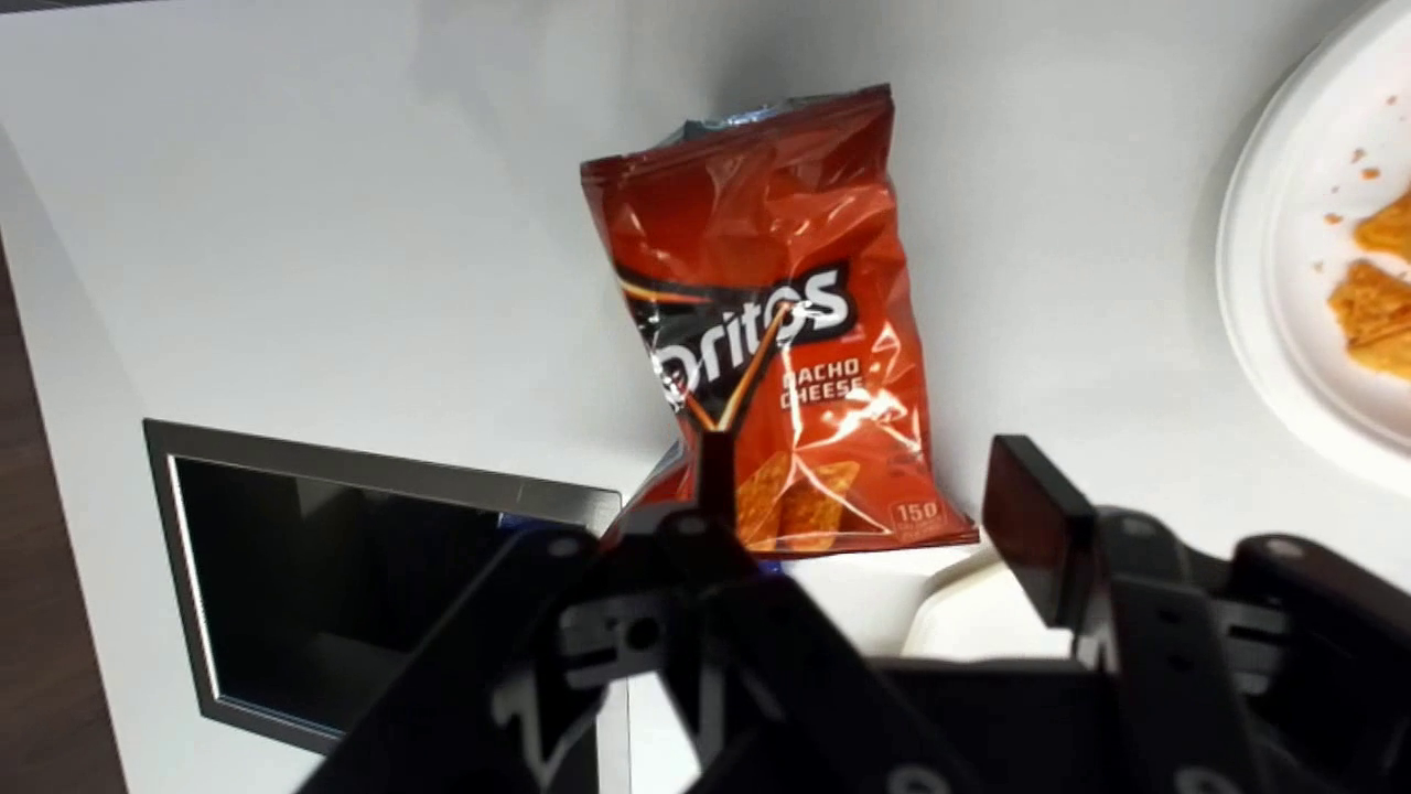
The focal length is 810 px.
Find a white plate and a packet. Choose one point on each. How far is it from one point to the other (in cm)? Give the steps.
White plate: at (1335, 114), depth ≈ 21.3 cm
Packet: at (746, 211), depth ≈ 19.2 cm
Difference across the image ≈ 15.9 cm
Depth difference = 21.3 - 19.2 = 2.1 cm
Distance = √(difference across the image² + depth difference²) = √(15.9² + 2.1²) = 16.0 cm
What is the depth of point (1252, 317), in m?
0.23
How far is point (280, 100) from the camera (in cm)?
35.1
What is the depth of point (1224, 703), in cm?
7.9
